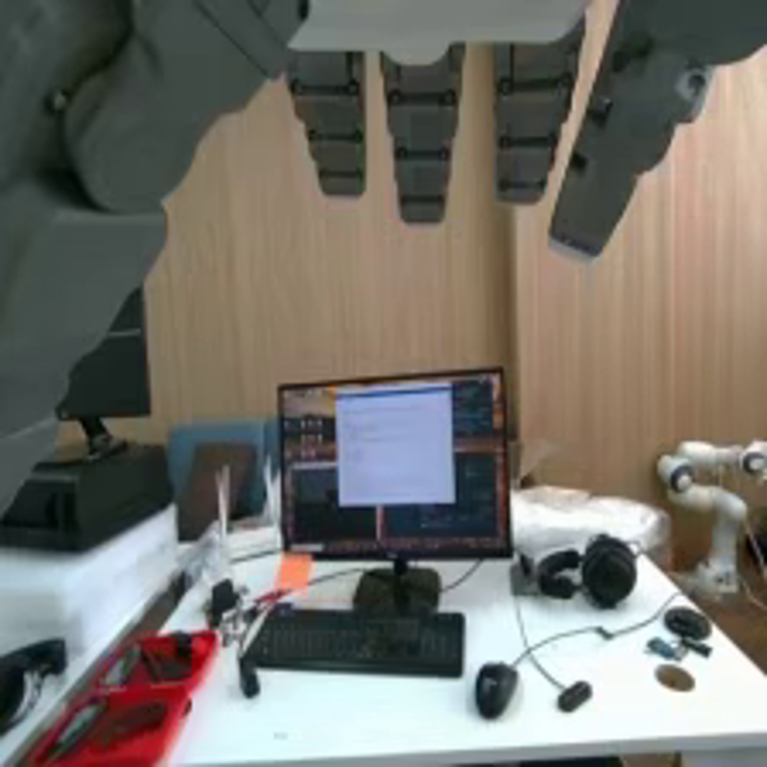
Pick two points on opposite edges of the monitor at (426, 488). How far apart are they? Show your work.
Physical size ≈ 52.7 cm
Edges: (281, 492), (507, 486)
Apparent size = sqrt((507 - 281)^2 + (492 - 486)^2) = 226 px
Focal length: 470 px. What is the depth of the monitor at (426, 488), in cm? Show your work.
Depth = focal length * physical size / apparent size = 470 * 52.7 / 226 = 109.6 cm
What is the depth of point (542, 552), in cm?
111.9
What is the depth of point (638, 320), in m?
2.477
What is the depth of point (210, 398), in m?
2.657
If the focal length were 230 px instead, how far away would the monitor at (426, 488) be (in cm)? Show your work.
Depth = focal length * physical size / apparent size = 230 * 52.7 / 226 = 53.6 cm
